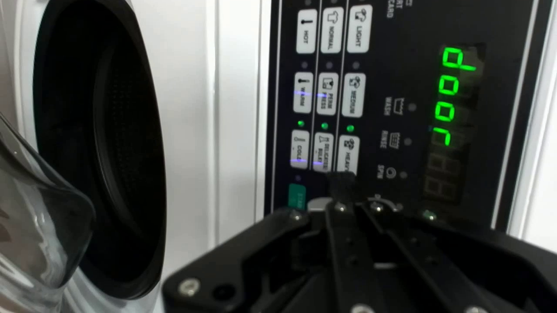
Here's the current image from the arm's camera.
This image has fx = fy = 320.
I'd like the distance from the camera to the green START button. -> 216 millimeters.
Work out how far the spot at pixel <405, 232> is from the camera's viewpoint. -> 103 millimeters.
